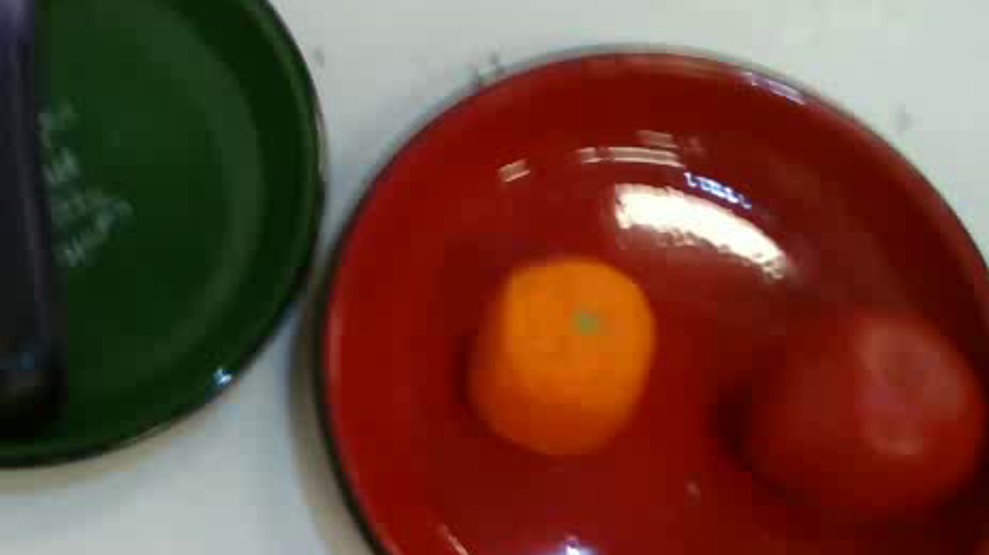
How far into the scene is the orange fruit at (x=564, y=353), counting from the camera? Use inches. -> Around 16.5in.
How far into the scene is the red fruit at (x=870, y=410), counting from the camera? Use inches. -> Around 16.5in.
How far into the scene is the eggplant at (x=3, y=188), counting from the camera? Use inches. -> Around 17.2in.
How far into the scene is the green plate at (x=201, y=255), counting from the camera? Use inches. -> Around 18.6in.
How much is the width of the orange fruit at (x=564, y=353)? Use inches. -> 2.3in or so.
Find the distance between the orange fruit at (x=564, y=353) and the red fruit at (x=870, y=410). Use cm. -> Best guess: 9.9cm.
